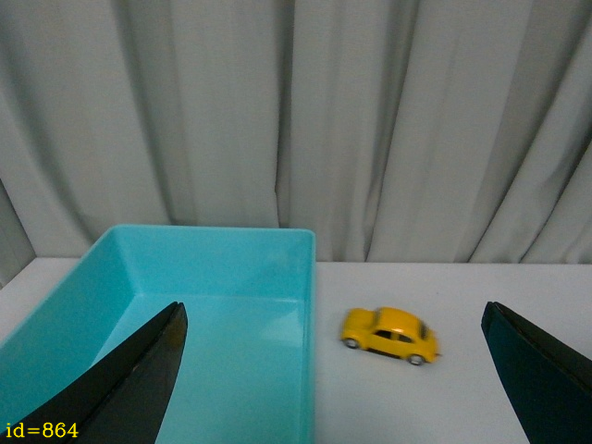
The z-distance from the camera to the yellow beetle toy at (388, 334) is 0.406 m.
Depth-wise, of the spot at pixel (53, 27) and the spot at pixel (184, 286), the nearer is the spot at pixel (53, 27).
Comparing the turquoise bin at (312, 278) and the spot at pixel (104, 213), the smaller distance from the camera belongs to the turquoise bin at (312, 278).
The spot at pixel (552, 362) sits 0.076 m from the camera.
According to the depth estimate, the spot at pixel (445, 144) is 0.427 m from the camera.
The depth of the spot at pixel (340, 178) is 0.466 m.
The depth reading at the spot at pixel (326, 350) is 0.413 m.
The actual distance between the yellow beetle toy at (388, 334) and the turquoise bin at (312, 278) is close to 0.118 m.
